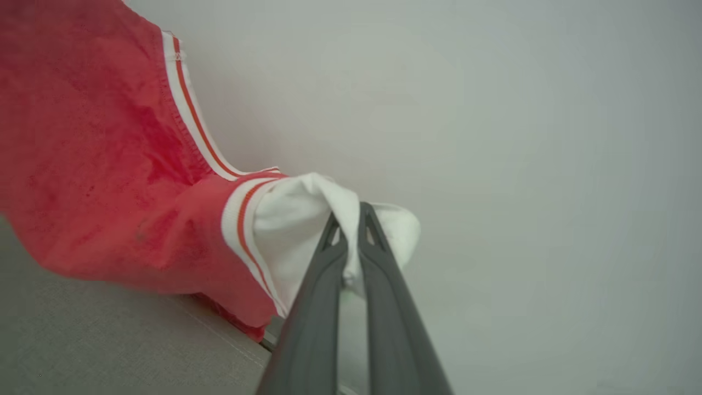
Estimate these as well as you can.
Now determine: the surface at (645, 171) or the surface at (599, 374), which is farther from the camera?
That would be the surface at (599, 374).
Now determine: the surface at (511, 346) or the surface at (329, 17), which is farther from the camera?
That would be the surface at (511, 346).
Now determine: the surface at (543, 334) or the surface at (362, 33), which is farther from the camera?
That would be the surface at (543, 334).
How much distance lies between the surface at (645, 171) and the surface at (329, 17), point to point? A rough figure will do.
Roughly 11 inches.
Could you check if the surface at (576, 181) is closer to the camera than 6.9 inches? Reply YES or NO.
NO
